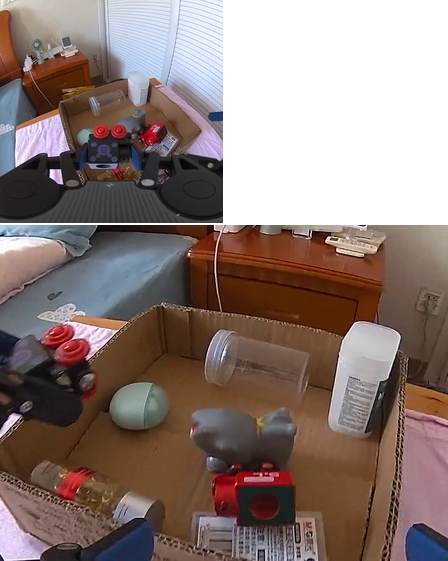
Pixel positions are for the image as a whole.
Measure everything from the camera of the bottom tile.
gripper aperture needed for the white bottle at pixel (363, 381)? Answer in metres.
0.040 m
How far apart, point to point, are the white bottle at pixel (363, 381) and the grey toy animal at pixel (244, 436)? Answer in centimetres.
10.4 cm
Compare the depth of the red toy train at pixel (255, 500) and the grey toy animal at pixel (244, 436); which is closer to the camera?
the red toy train
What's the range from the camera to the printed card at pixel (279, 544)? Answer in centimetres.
24.4 cm
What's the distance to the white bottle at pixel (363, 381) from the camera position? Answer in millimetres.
301 mm
